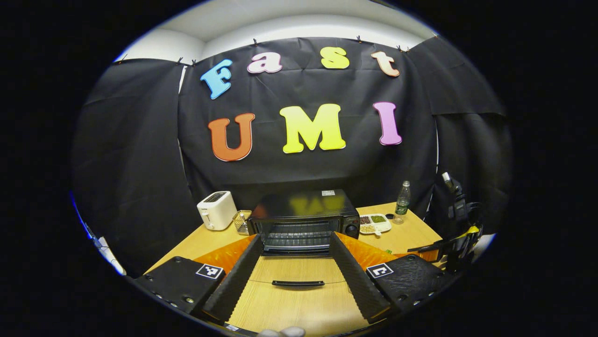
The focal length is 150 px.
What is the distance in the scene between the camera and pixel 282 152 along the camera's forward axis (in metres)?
0.818

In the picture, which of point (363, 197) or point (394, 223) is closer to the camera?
point (394, 223)

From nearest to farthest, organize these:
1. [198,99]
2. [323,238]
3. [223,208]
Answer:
[323,238], [223,208], [198,99]

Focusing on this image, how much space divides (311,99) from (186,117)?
858 millimetres

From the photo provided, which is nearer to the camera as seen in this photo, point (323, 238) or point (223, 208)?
point (323, 238)

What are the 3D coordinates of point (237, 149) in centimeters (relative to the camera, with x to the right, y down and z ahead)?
(-35.5, -15.7, 82.1)

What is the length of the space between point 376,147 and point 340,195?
18.43 inches

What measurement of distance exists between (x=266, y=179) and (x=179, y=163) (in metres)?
0.628

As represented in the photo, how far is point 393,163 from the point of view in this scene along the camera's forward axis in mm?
781

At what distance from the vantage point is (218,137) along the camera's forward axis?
0.812m

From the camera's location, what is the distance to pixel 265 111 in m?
0.791

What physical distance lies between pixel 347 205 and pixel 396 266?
1.279ft

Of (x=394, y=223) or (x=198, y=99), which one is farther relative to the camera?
(x=198, y=99)

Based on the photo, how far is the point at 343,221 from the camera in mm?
387

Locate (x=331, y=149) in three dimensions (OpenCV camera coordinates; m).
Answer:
(0.193, -0.151, 0.803)

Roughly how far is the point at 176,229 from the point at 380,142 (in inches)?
56.85

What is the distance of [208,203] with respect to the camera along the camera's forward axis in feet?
1.987

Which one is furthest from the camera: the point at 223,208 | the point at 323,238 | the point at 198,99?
the point at 198,99

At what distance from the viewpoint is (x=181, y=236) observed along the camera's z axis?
715mm

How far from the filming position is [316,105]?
0.779m

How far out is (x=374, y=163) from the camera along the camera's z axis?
30.88 inches

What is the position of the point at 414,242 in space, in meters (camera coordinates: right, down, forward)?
(0.461, 0.309, 0.389)

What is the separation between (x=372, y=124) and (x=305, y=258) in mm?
828
